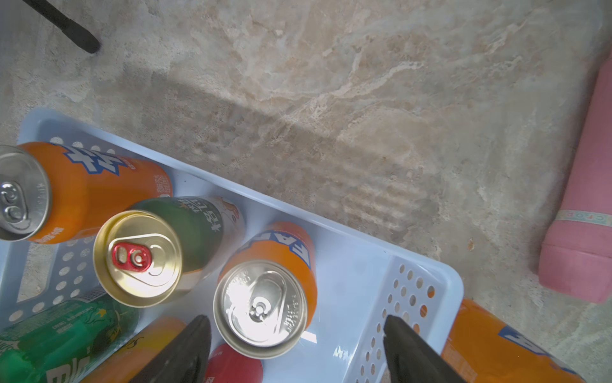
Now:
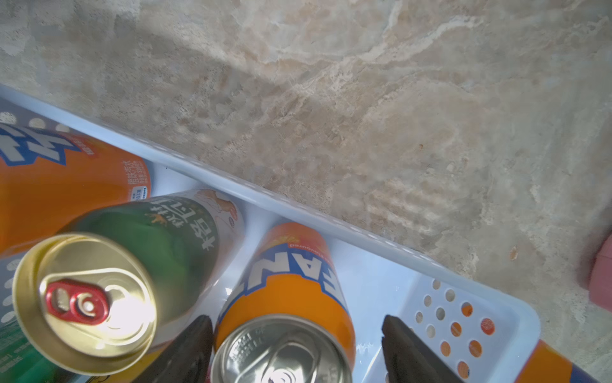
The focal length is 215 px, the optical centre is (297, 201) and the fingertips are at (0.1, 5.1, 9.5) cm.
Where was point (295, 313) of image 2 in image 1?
[269, 259]
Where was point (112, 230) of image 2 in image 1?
[156, 209]
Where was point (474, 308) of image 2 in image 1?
[423, 280]
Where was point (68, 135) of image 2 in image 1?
[118, 156]
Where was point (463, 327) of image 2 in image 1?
[417, 297]
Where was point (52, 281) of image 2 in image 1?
[116, 242]
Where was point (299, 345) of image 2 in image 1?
[272, 281]
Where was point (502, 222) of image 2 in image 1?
[458, 218]
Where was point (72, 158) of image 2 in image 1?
[122, 171]
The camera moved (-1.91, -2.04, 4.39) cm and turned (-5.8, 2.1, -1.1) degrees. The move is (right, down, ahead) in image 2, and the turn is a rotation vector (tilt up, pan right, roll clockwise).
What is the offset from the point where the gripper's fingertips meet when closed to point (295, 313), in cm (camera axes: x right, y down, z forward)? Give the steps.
Match in image 1: (269, 259)
Lens distortion: small
Corrected for the turn = (269, 259) rotated by (5.8, -2.1, 1.1) degrees = (261, 236)
Shift in y = 236 - 313 = -77 px
Pixels from centre = 236 - 201 = 35 px
Depth = (focal length * move down - pixels from centre * move ahead) / shift = (215 * (-2.04) - 35 * 4.39) / (-77) = (-438.6 - 153.65) / (-77) = -592.25 / (-77) = 7.7 cm
Right of the camera ≈ -0.1 cm
Down from the camera ≈ 3.7 cm
Offset = (right, down, depth) - fingertips = (-0.1, 3.7, 7.7) - (0.1, 5.1, 9.5) = (-0.2, -1.4, -1.8) cm
Between the fingers? no
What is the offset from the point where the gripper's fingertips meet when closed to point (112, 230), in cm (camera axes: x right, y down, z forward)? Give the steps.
Match in image 1: (156, 209)
Lens distortion: small
Corrected for the turn = (156, 209) rotated by (5.8, -2.1, 1.1) degrees = (144, 184)
Shift in y = 184 - 230 = -46 px
Pixels from centre = 184 - 201 = -17 px
Depth = (focal length * move down - pixels from centre * move ahead) / shift = (215 * (-2.04) - (-17) * 4.39) / (-46) = (-438.6 - (-74.63)) / (-46) = -363.97 / (-46) = 7.9 cm
Right of the camera = (x - centre x) * depth / focal length = (112 - 297) * 7.9 / 215 = -6.8 cm
Down from the camera = (y - centre y) * depth / focal length = (230 - 201) * 7.9 / 215 = 1.1 cm
Offset = (right, down, depth) - fingertips = (-6.8, 1.1, 7.9) - (0.1, 5.1, 9.5) = (-6.9, -4.0, -1.6) cm
Between the fingers? no
